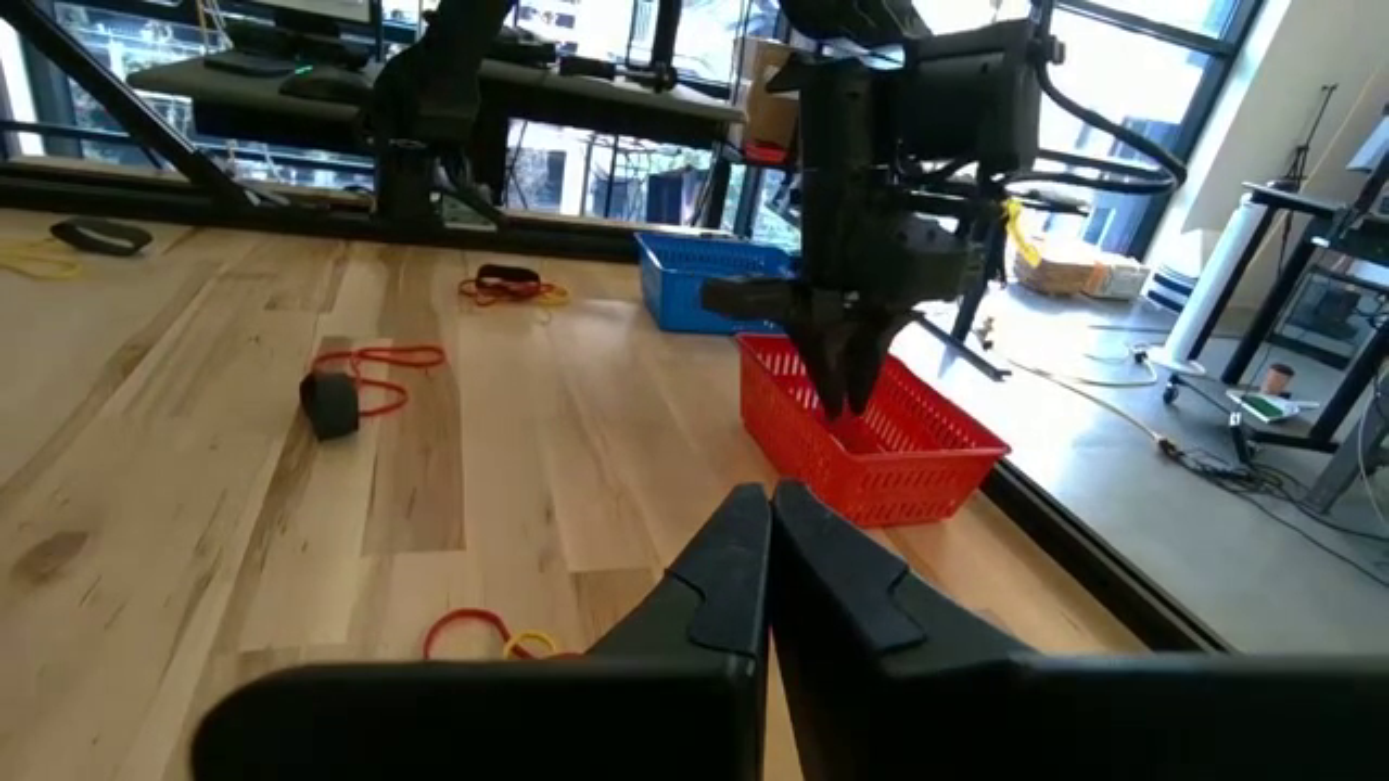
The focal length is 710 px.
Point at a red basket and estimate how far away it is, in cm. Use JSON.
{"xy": [895, 465], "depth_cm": 36.0}
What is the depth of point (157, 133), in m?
0.59
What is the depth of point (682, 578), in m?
0.07
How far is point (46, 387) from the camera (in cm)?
36.5
